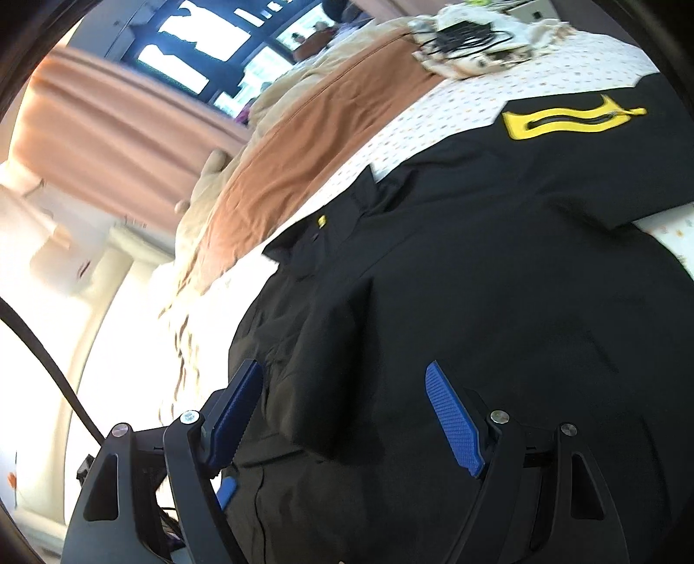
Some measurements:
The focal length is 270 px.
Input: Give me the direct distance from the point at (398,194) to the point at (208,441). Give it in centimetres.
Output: 32.0 centimeters
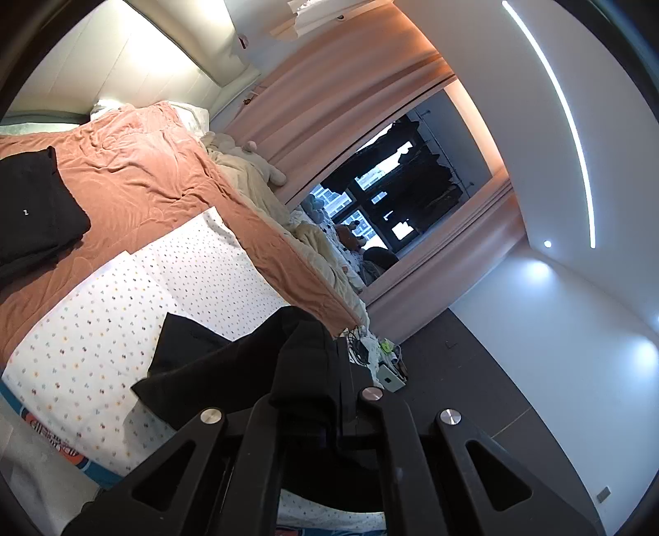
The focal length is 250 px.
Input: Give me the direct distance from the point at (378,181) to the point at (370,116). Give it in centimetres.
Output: 101.5 centimeters
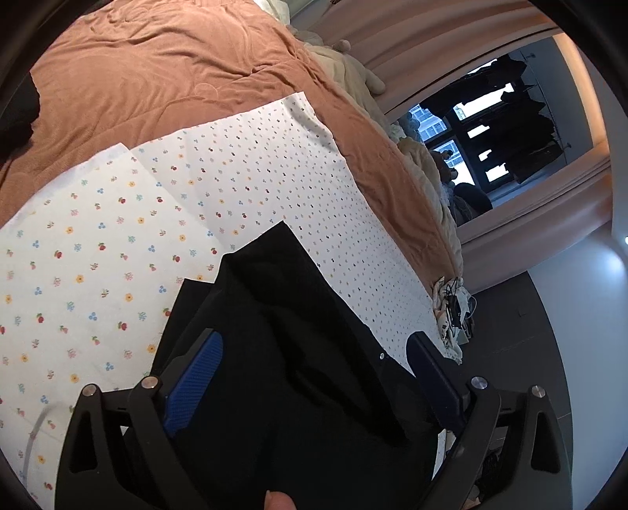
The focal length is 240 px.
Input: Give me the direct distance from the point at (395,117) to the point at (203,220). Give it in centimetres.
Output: 141.8 centimeters
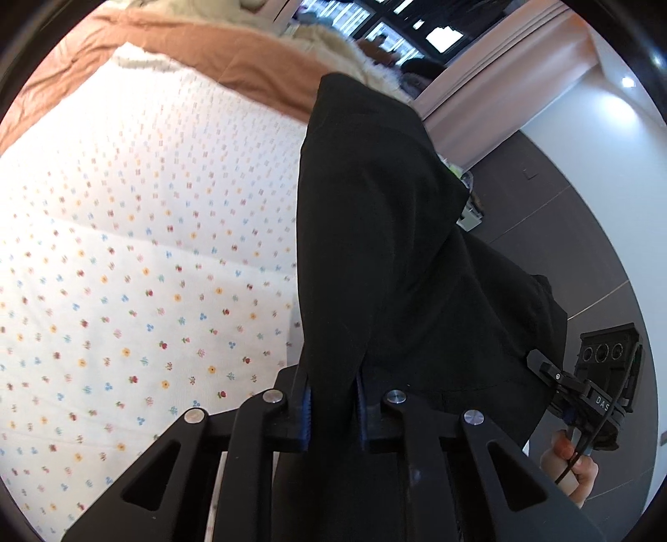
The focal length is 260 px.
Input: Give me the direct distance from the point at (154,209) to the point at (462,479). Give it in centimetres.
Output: 37.8 centimeters
